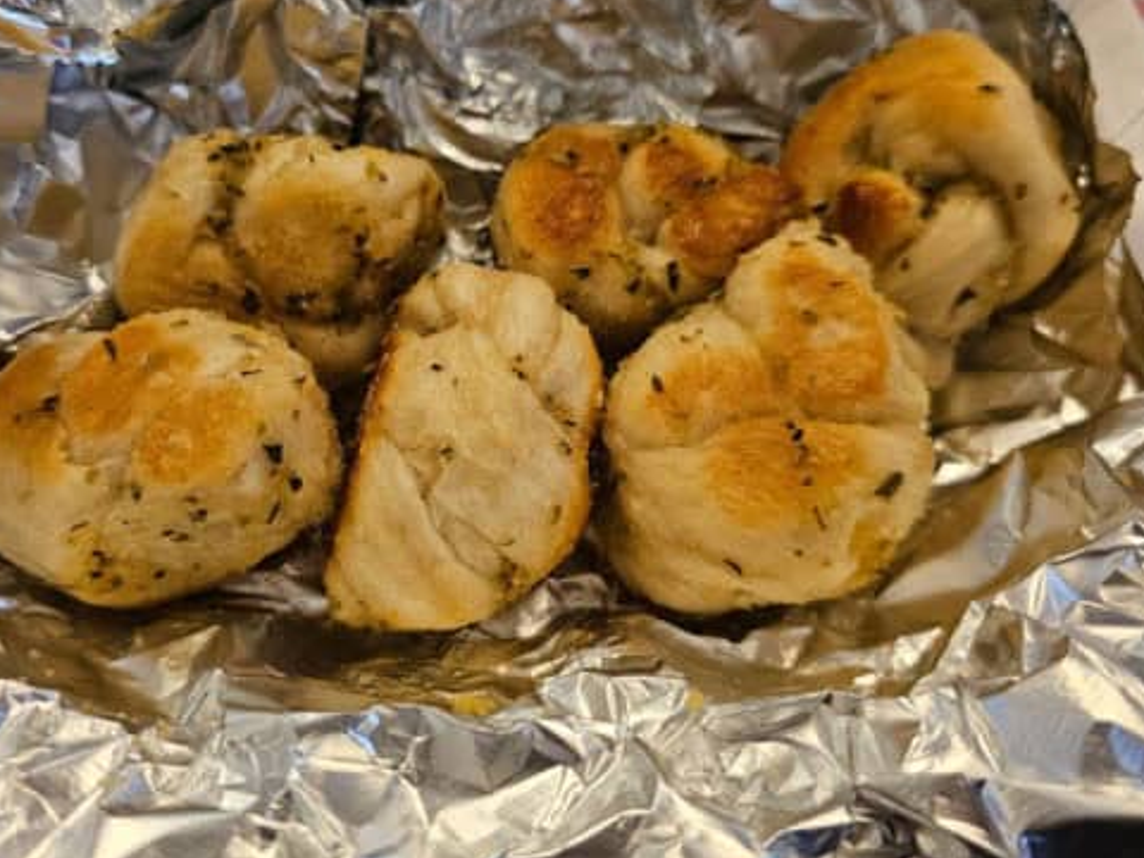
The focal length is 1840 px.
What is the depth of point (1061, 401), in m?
0.318
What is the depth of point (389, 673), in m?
0.295
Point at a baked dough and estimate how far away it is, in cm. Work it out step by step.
Position in the image: (768, 437)
Edges: (682, 608), (859, 260)
Apparent size = √((859 − 682)² + (608 − 260)²) = 390 px
Physical size ≈ 6.0 cm
Depth = focal length × physical size ÷ apparent size = 1840 × 6.0 ÷ 390 = 28.3 cm
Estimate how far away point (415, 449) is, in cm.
27.8
